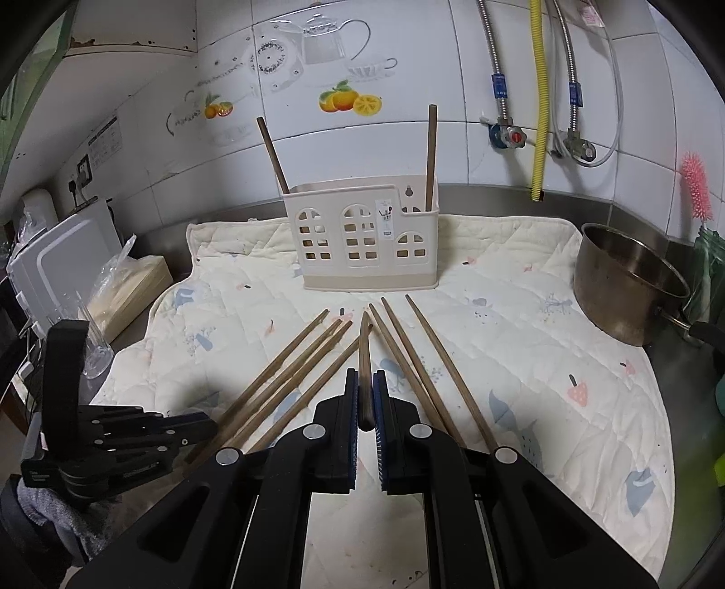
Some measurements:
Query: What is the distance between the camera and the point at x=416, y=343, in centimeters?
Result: 28.6 cm
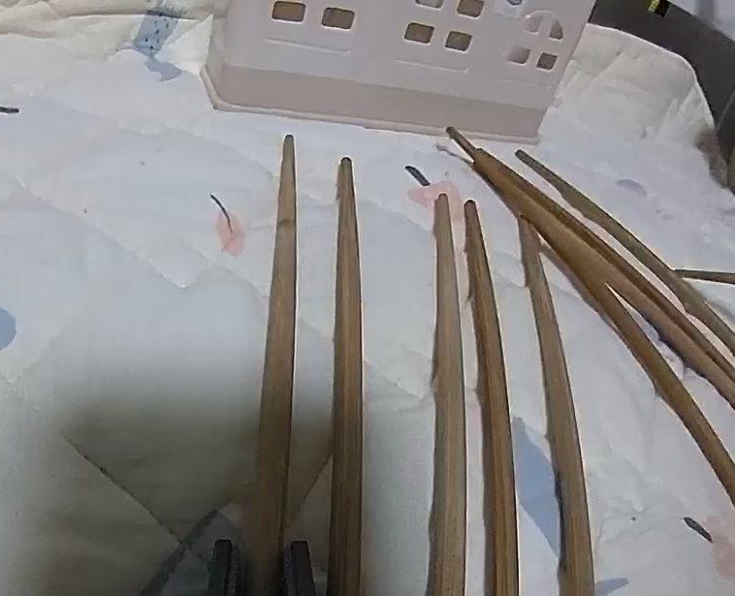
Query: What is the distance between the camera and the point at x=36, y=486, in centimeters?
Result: 11.4 cm
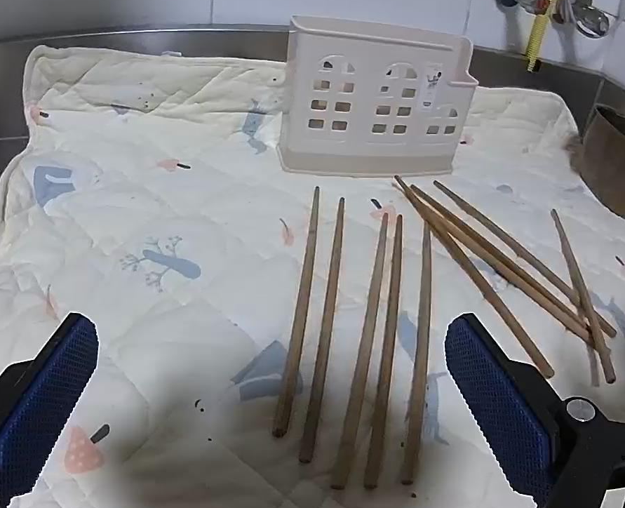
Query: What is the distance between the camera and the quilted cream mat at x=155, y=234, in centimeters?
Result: 32.1 cm
